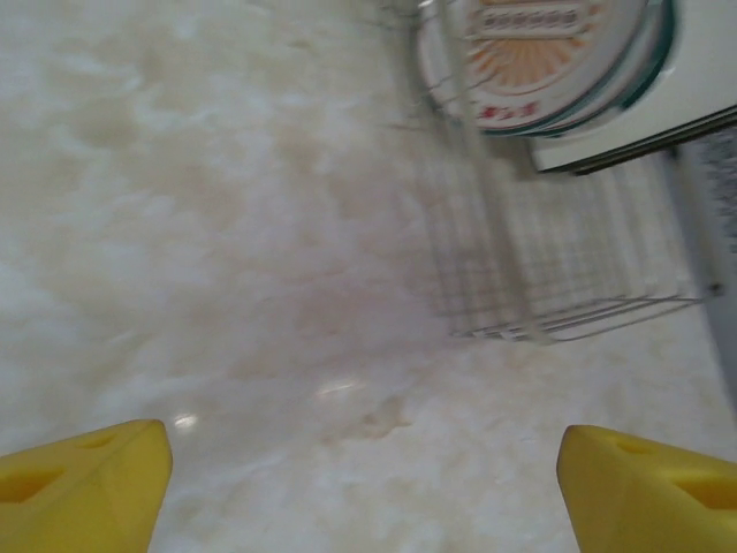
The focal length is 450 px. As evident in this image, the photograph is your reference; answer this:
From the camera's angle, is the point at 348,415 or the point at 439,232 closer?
the point at 348,415

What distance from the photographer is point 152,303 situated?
0.899ft

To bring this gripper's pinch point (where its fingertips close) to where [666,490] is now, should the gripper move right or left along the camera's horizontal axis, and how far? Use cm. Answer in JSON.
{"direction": "right", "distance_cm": 4.4}

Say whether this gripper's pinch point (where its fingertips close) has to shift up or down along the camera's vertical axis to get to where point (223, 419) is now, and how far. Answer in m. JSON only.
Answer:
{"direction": "down", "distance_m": 0.052}

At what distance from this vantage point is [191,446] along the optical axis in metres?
0.267

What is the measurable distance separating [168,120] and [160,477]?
0.901ft

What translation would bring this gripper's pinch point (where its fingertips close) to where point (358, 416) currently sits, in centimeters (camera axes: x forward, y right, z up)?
(23.6, -0.2, -6.5)

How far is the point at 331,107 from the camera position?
0.381 metres

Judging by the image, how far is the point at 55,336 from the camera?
0.801ft

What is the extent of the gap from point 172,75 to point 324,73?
12.8 cm

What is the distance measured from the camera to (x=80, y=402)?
0.243 metres

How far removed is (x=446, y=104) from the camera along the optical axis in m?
0.411

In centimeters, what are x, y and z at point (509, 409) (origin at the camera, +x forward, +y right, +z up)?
(41.0, 13.5, -11.7)

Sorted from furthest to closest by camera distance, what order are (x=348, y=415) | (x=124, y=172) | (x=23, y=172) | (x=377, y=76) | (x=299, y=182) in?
(x=377, y=76)
(x=299, y=182)
(x=348, y=415)
(x=124, y=172)
(x=23, y=172)

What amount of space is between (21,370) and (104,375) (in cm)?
3.8

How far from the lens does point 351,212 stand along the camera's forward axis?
0.368 metres

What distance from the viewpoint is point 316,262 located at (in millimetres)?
341

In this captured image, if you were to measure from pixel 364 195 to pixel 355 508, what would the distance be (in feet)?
0.782

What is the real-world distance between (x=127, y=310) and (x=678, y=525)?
10.78 inches

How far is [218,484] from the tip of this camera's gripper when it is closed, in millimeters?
216

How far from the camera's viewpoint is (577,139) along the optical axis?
0.445 m

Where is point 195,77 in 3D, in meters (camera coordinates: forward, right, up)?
(0.322, -0.119, 0.145)

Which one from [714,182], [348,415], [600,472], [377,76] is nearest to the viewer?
[600,472]

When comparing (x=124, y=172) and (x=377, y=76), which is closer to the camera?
(x=124, y=172)

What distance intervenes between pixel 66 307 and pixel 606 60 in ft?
1.304

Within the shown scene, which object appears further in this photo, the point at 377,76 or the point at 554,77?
the point at 377,76

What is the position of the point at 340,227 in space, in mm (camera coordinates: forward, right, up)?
(358, -16, 42)
